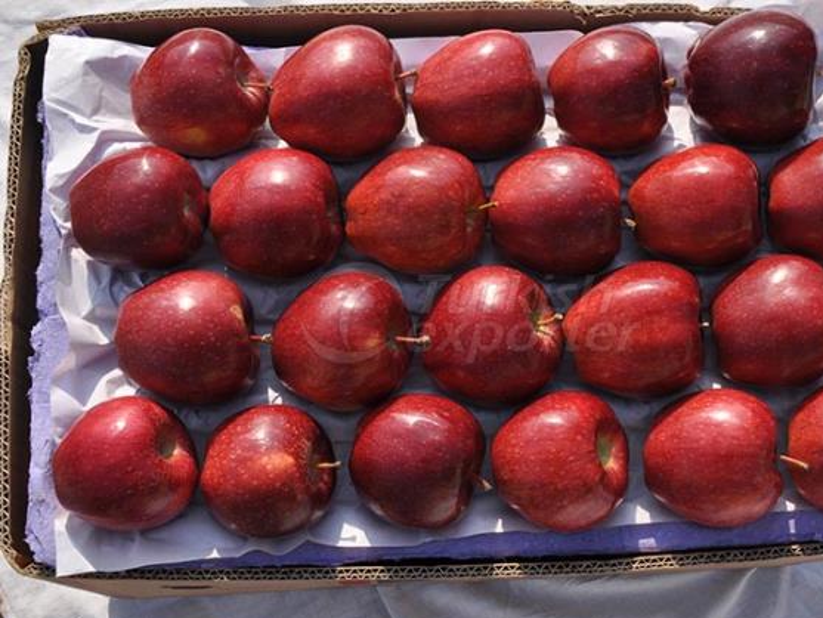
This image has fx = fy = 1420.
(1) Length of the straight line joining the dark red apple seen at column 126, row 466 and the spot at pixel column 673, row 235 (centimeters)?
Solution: Roughly 33.2 cm
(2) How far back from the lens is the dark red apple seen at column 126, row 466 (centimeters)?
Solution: Roughly 77.2 cm
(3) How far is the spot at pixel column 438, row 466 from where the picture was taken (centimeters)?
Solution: Roughly 77.4 cm
